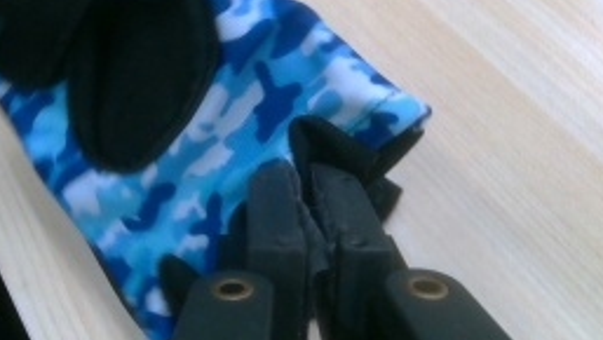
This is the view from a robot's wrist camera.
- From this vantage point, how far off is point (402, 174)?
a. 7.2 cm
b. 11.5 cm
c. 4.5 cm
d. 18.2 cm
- d. 18.2 cm
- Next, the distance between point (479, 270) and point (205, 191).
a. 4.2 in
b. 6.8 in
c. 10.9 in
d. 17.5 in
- a. 4.2 in
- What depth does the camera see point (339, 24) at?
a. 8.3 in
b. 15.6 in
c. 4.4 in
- a. 8.3 in
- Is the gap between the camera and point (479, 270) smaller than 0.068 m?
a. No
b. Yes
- a. No
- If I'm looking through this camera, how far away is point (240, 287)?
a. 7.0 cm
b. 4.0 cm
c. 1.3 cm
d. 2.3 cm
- a. 7.0 cm
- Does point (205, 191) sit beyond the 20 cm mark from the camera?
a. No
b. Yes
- a. No
